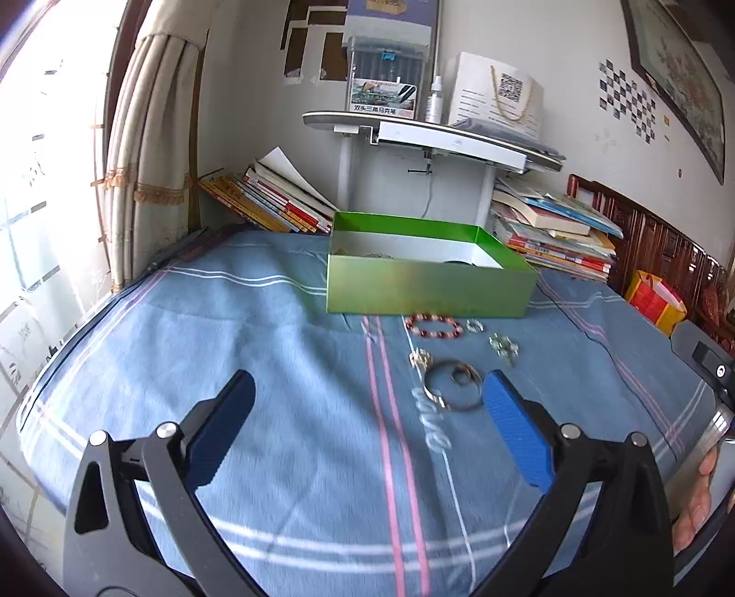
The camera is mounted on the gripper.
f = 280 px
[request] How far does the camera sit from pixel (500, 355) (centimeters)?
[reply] Depth: 28.6 cm.
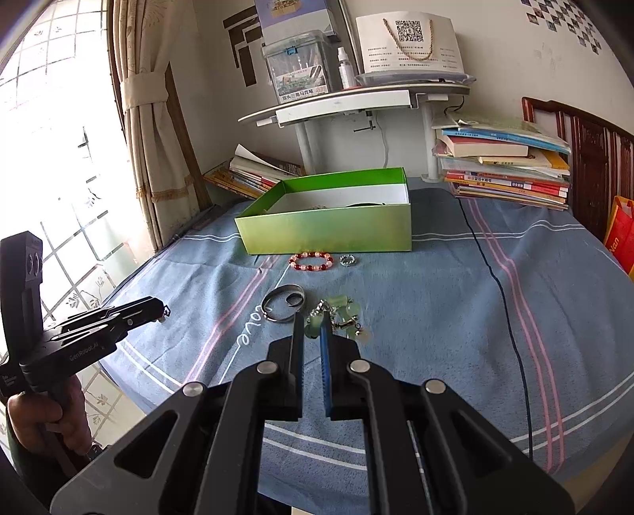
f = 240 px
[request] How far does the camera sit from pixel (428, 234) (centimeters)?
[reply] Depth: 35.5 cm.
